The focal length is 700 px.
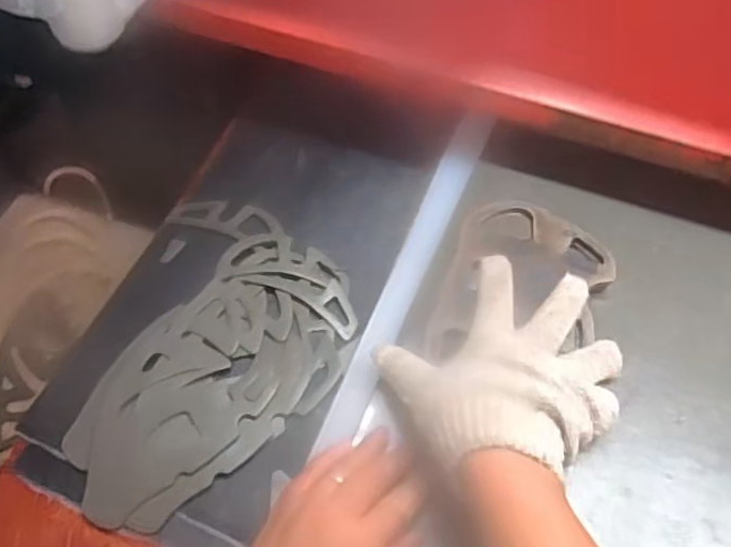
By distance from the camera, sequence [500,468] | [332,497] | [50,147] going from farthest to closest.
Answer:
[50,147] → [332,497] → [500,468]

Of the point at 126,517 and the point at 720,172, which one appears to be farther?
the point at 720,172

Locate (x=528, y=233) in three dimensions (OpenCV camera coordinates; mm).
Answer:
(124, -30, 538)

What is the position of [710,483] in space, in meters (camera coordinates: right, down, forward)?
(0.225, 0.137, 0.463)

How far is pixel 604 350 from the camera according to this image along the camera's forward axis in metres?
0.48

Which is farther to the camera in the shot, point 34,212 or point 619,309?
point 34,212

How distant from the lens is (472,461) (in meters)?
0.39

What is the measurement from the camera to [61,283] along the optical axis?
89.4 cm

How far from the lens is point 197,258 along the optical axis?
22.88 inches

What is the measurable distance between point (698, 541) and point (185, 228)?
447 millimetres

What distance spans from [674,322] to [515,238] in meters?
0.13

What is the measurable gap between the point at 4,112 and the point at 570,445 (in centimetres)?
116.4

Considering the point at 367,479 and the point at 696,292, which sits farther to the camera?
the point at 696,292

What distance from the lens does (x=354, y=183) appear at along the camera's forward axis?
633 mm

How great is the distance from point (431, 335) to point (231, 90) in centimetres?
36.6

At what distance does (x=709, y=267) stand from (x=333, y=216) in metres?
0.30

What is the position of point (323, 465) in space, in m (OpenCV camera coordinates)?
(-0.027, 0.125, 0.455)

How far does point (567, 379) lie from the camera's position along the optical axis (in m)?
0.44

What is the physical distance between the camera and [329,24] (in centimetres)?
57.3

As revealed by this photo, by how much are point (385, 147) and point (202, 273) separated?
262mm

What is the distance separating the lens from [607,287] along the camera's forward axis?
0.54 meters

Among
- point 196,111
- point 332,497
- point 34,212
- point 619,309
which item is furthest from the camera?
point 34,212

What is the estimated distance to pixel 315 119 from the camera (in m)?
0.74
